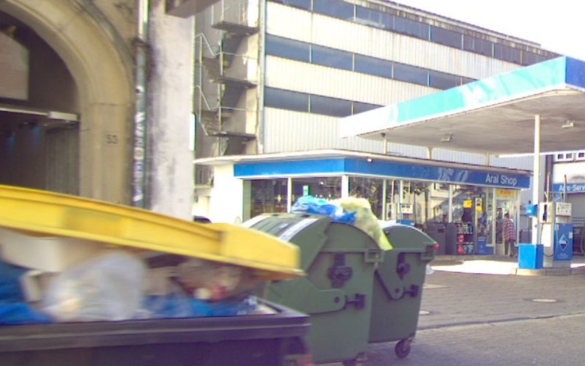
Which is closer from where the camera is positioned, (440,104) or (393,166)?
(440,104)

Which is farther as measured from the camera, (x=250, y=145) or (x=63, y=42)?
(x=250, y=145)

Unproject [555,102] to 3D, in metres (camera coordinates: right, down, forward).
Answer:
(6.33, -1.90, 16.73)

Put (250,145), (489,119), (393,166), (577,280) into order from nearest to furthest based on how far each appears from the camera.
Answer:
1. (577,280)
2. (489,119)
3. (393,166)
4. (250,145)

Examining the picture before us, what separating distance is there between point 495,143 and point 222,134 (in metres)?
11.2

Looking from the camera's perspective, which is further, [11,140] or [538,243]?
[538,243]

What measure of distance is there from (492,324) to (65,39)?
6.14 metres

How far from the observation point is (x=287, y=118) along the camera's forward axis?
30.7 m

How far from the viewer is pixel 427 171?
974 inches

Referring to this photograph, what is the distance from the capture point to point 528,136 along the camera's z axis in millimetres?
22980

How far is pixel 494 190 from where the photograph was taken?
87.8ft

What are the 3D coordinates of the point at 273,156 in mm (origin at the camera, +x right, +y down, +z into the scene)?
(-543, -866, 25105)

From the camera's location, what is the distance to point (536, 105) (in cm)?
1716

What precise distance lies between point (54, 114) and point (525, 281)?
11076mm

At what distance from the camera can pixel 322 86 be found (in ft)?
104

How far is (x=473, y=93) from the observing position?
17243mm

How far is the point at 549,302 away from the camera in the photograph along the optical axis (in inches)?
458

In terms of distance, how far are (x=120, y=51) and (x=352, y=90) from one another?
26.1 meters

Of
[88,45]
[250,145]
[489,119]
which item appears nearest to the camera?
[88,45]

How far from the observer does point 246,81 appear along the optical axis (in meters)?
30.3

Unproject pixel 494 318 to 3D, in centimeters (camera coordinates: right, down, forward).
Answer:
(287, 185, 981)

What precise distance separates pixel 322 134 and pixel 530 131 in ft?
37.5

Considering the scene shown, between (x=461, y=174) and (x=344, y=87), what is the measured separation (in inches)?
334
